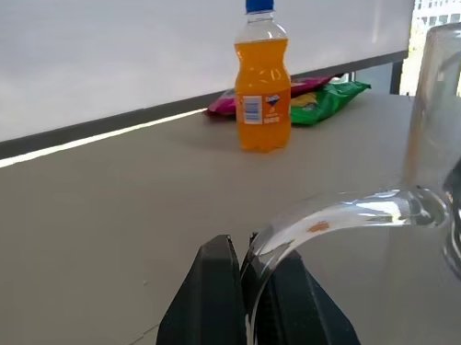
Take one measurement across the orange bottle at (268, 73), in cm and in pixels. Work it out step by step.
Physical size ≈ 5.3 cm
Endpoints: (239, 73), (287, 73)
Size in the image = 287 - 239 = 48 px
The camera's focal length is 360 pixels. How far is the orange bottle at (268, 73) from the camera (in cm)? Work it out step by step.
Distance from the camera = focal length × physical size / size in the image = 360 × 5.3 / 48 = 39.8 cm
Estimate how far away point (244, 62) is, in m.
0.40
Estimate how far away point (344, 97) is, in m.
0.56
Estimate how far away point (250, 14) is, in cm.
38.0
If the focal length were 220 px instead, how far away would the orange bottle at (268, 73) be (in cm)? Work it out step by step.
Distance from the camera = focal length × physical size / size in the image = 220 × 5.3 / 48 = 24.3 cm
